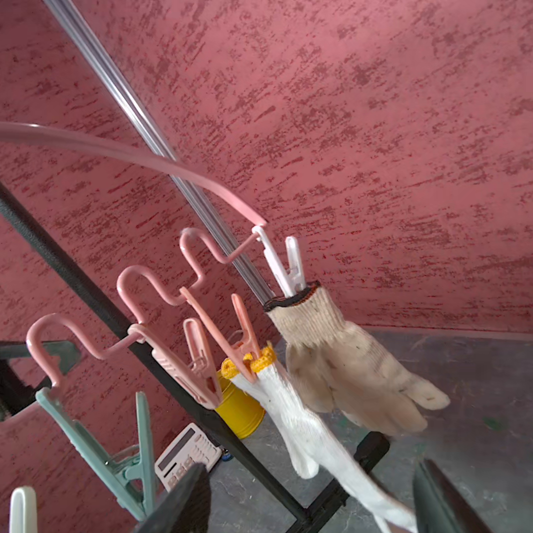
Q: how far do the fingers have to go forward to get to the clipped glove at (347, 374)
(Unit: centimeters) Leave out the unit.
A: 18.6
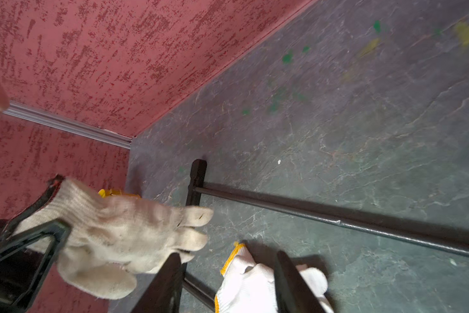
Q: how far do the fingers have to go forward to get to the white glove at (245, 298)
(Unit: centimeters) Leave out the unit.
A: 12.4
